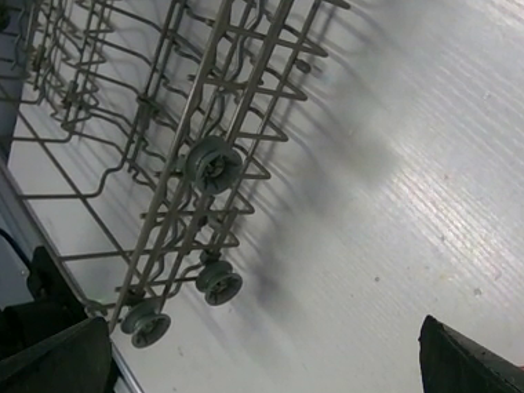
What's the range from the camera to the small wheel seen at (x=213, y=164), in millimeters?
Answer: 294 mm
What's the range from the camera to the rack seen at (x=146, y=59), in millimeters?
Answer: 462 mm
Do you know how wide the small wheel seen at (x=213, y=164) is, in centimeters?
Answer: 3.0 cm
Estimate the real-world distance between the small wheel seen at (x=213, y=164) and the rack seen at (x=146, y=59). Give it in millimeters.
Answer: 222 mm
